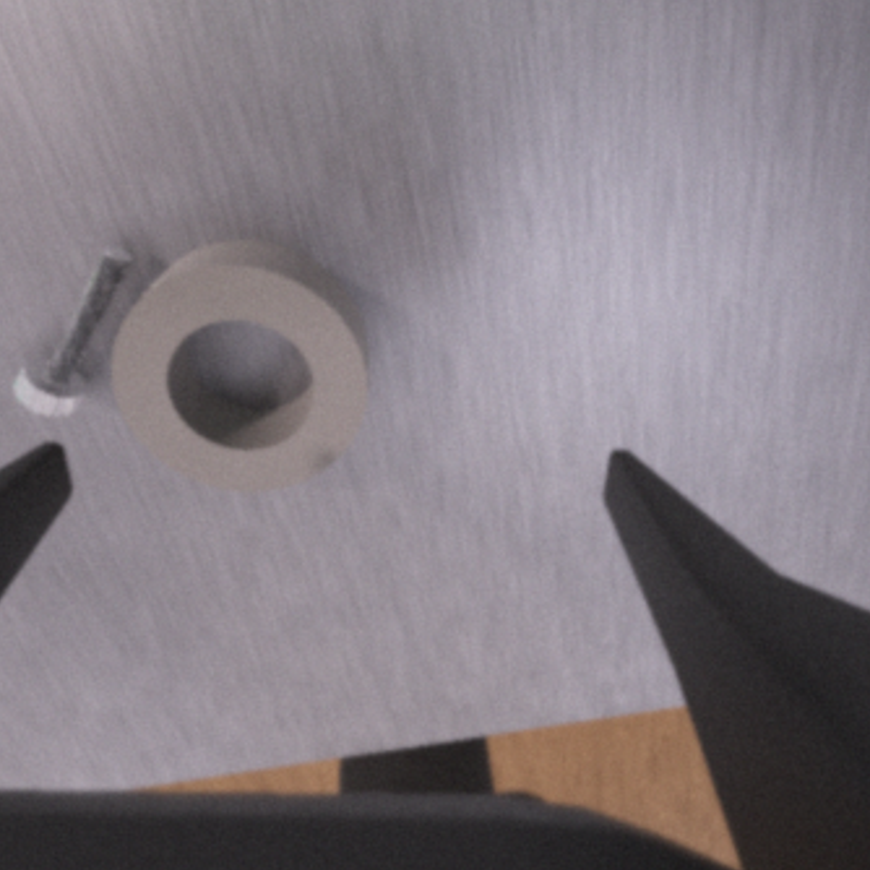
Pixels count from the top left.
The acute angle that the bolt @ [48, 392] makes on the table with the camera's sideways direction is 54 degrees.
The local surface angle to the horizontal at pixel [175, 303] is 0 degrees.
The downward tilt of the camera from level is 59 degrees.
